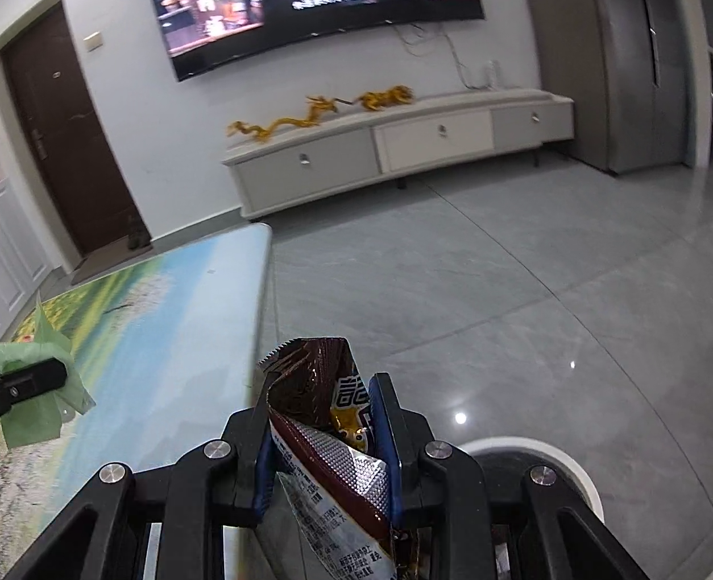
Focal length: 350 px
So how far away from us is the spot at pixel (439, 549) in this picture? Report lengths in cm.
approximately 5.1 cm

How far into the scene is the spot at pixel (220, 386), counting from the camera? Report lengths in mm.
approximately 264 mm

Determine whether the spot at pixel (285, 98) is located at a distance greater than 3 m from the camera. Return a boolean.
false

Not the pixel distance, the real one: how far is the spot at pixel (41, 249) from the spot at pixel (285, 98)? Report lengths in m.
approximately 2.171 m

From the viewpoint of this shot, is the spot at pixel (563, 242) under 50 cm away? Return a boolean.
false

